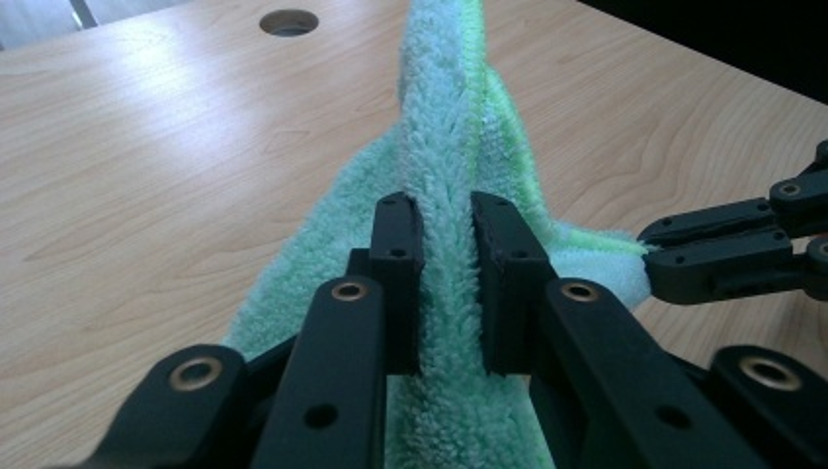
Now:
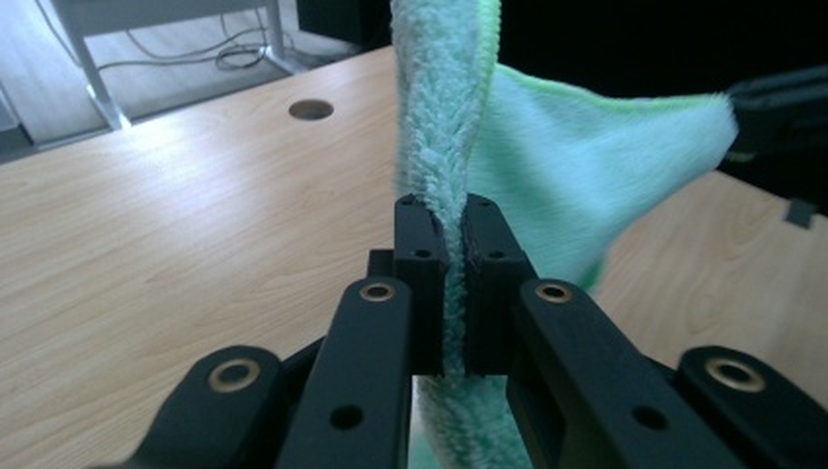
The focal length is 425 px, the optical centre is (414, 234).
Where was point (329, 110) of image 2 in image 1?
[312, 24]
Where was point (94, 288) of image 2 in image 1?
out of view
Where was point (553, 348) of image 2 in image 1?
on the gripper
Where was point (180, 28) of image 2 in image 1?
out of view
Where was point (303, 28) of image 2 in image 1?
out of view
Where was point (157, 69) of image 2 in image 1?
out of view
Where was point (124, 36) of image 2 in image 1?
out of view
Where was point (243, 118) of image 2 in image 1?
[198, 32]
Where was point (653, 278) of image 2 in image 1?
hidden
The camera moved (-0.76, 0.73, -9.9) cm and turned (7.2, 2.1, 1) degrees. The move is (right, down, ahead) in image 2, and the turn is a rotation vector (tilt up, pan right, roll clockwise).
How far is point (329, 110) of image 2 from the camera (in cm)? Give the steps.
Same point in image 1: (312, 24)
Lens distortion: small
With the camera's turn undone = (312, 24) rotated by (-7.2, -2.1, -1) degrees = (298, 87)
Shift in x = 298 - 329 = -31 px
Pixels from centre = 298 - 414 = -116 px
Depth = (focal length × move right - pixels from centre × move ahead) / shift = (425 × (-0.76) - (-116) × (-9.9)) / (-31) = (-323 - 1148.4) / (-31) = -1471.4 / (-31) = 47.5 cm
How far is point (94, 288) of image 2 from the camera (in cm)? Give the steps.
Same point in image 1: out of view, so can't triangulate
Estimated depth ≈ 28.3 cm
